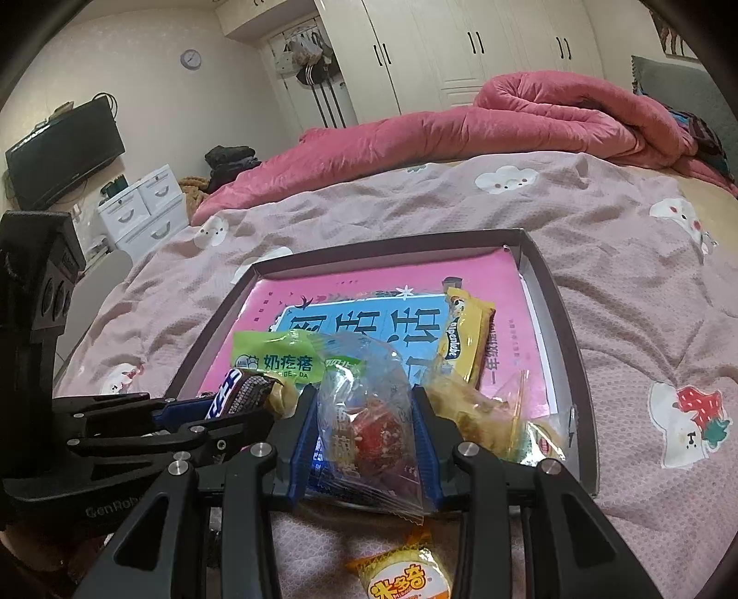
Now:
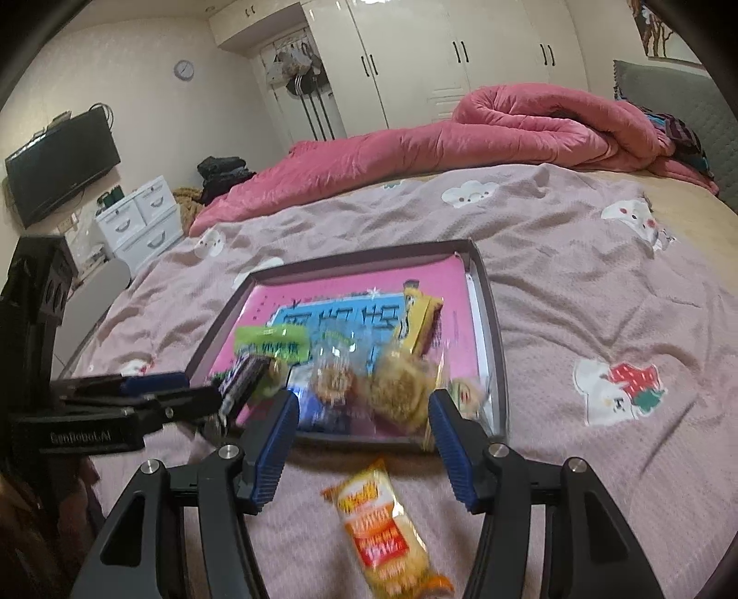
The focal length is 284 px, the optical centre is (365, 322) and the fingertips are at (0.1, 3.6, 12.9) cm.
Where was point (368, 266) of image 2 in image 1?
[395, 258]
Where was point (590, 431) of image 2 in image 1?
[670, 477]
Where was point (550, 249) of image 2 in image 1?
[609, 246]
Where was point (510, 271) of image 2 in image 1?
[570, 271]
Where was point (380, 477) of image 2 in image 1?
[428, 557]
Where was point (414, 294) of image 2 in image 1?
[461, 297]
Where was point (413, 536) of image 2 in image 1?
out of view
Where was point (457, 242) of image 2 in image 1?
[506, 232]
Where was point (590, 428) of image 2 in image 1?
[670, 473]
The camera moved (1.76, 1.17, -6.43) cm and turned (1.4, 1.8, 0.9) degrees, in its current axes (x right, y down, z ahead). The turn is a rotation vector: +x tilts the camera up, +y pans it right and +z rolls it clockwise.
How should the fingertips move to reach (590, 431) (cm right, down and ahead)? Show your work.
Match in image 1: (670, 477)
Lens distortion: too large to triangulate
Depth by eye ≈ 13.2 cm
Right of the camera ≈ 14.7 cm
Down from the camera ≈ 7.2 cm
From the fingertips = (right, down, depth) - fingertips = (14.7, 7.2, 13.2) - (0.1, 3.6, 12.9) = (14.6, 3.6, 0.3) cm
Between the fingers? no
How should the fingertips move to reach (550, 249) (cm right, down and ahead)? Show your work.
Match in image 1: (609, 246)
Lens distortion: too large to triangulate
Depth by eye ≈ 25.7 cm
Right of the camera ≈ 20.3 cm
Down from the camera ≈ -8.1 cm
From the fingertips = (right, down, depth) - fingertips = (20.3, -8.1, 25.7) - (0.1, 3.6, 12.9) = (20.2, -11.7, 12.8) cm
Between the fingers? no
